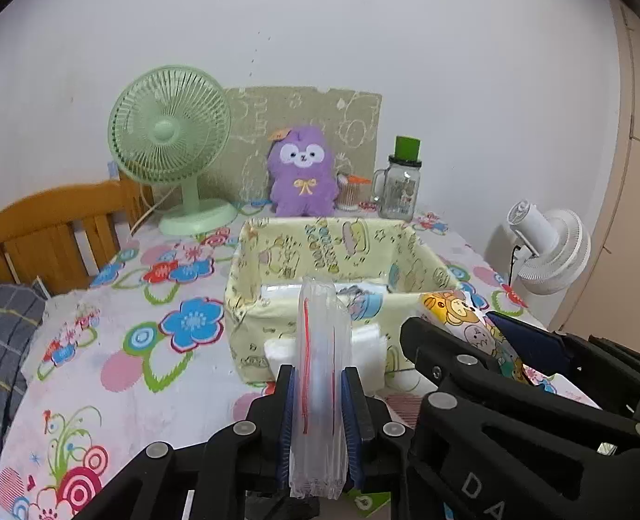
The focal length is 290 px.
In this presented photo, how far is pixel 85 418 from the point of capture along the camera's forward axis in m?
0.177

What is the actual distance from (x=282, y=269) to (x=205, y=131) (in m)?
0.274

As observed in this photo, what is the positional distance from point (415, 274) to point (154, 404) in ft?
0.981

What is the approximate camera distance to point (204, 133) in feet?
1.356

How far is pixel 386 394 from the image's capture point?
242 millimetres

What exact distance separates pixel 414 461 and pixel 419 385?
0.226 metres

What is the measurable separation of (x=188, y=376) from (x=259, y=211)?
1.458 ft

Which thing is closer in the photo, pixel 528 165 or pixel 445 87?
pixel 445 87

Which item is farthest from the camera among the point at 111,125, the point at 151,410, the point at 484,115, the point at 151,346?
the point at 484,115

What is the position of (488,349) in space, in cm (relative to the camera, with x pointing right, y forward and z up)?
(7.0, 9.9, -3.4)

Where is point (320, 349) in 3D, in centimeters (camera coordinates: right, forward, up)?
(0.0, 11.1, -3.6)

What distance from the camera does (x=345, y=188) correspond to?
63.0 centimetres

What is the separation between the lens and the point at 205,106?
1.285ft

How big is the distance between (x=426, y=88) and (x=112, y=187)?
81.7 centimetres

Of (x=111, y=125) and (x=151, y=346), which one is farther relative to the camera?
(x=111, y=125)

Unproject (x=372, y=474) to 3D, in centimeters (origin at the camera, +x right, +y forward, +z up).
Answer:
(1.3, 5.5, -5.2)

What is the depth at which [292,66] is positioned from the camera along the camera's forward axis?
1.800ft

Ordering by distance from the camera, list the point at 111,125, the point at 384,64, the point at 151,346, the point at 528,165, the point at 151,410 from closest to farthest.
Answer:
the point at 151,410 < the point at 151,346 < the point at 111,125 < the point at 384,64 < the point at 528,165

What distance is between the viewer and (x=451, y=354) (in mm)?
89

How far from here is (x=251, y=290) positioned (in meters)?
0.277

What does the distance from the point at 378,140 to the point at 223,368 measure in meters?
0.622

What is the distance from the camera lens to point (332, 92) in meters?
0.592

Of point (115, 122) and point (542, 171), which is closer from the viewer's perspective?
point (115, 122)
